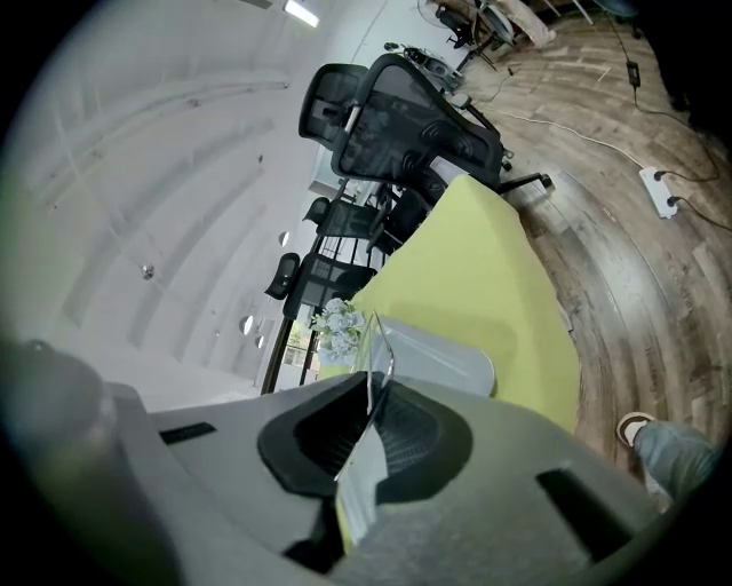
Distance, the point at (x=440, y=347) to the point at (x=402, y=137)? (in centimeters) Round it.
75 centimeters.
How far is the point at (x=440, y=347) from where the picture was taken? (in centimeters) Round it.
14 centimeters.
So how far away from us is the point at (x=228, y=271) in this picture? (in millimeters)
3906 millimeters.
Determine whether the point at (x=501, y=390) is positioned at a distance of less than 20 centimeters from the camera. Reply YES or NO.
YES.
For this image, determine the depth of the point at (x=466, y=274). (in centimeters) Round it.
17 centimeters.
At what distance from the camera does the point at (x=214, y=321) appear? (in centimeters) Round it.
358 centimeters.
